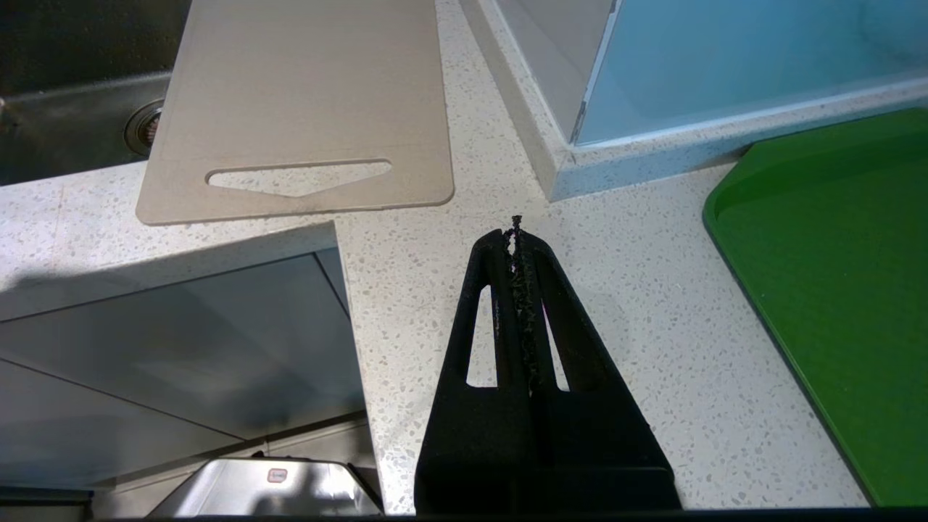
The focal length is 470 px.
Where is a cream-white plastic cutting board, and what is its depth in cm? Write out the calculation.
Pixel: (307, 88)
Edge pixels: (162, 113), (443, 93)
Size in the image = √((443 − 162)² + (113 − 93)²) = 282 px
Actual size ≈ 24.1 cm
Depth = focal length × actual size ÷ size in the image = 470 × 24.1 ÷ 282 = 40.2 cm
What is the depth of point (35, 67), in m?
0.63
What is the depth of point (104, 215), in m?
0.35
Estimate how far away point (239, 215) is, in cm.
34.4
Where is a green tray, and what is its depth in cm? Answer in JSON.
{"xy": [816, 211], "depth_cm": 37.2}
